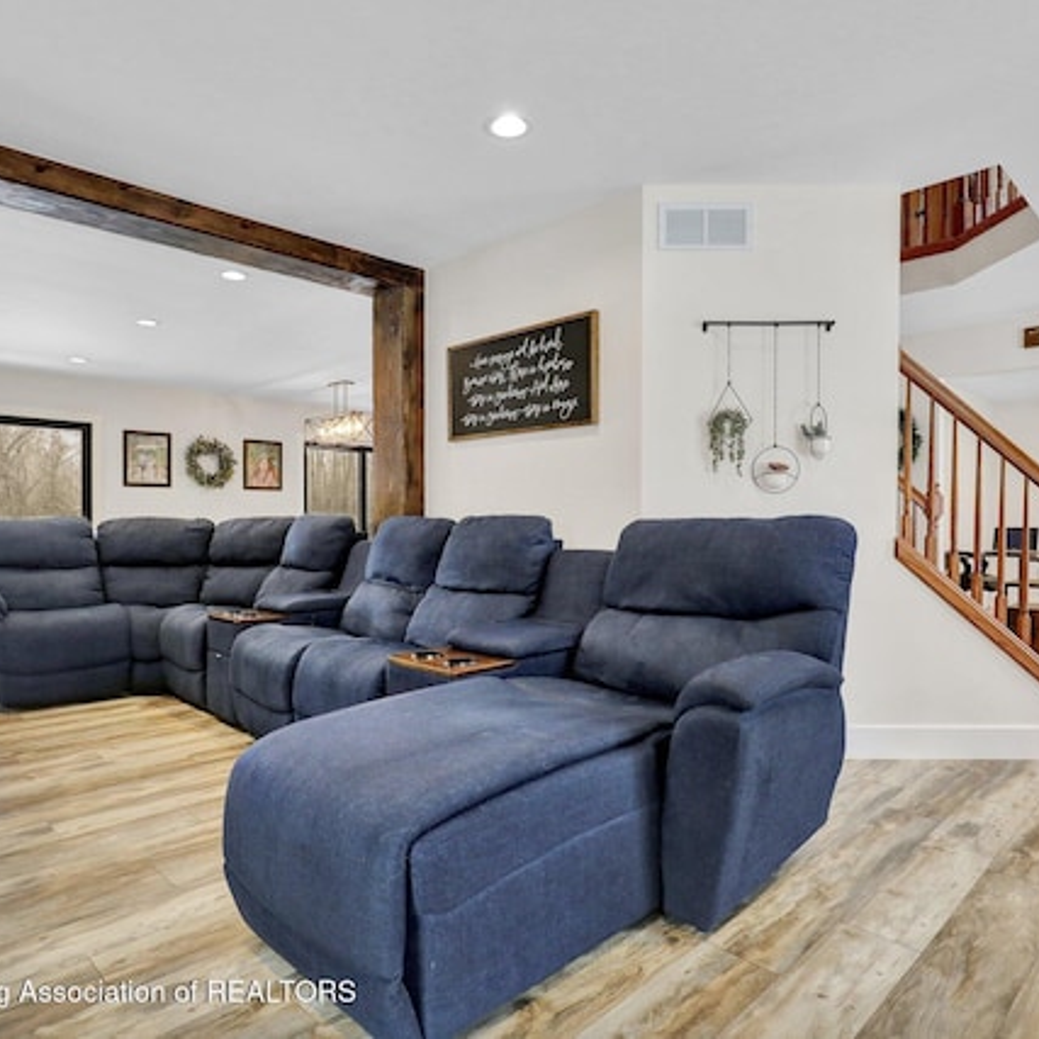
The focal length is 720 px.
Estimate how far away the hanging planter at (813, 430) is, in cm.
320.3
